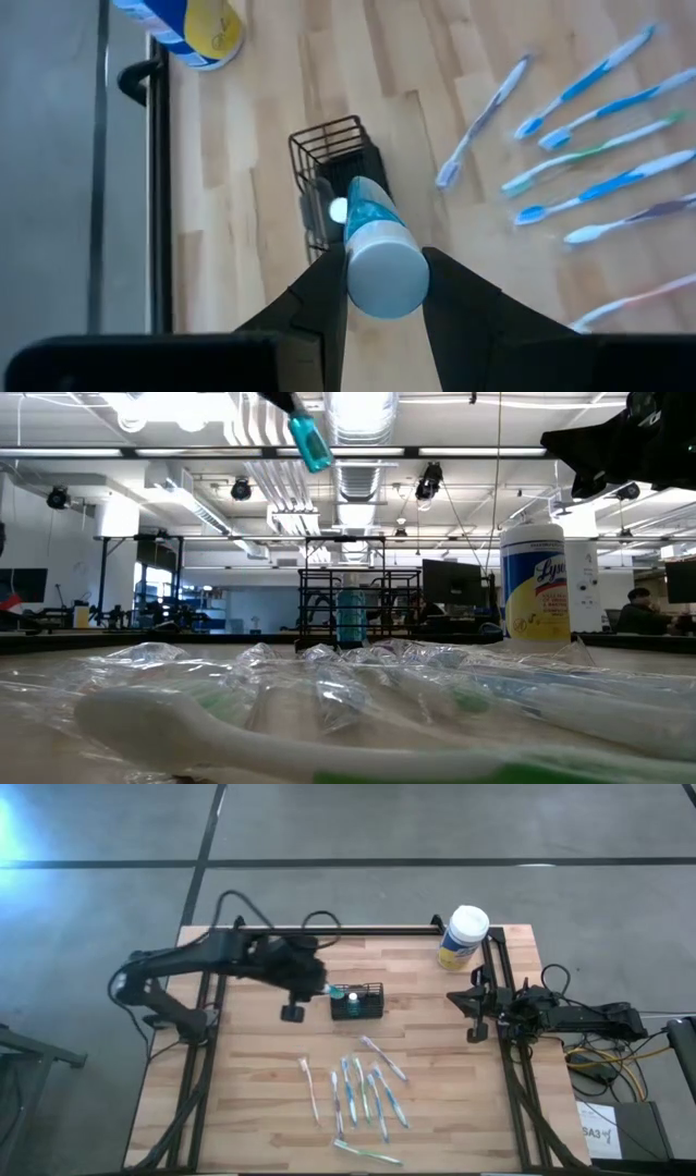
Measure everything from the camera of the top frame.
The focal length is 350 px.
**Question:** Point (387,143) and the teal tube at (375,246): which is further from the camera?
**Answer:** It's point (387,143).

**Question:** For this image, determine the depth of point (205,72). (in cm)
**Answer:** 46.7 cm, roughly.

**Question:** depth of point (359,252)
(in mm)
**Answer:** Close to 90 mm.

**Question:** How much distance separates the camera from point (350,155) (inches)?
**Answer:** The camera is 15.1 in from point (350,155).

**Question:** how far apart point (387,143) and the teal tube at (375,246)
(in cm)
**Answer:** That's roughly 30.0 cm.

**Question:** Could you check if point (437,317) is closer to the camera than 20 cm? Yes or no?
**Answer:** yes

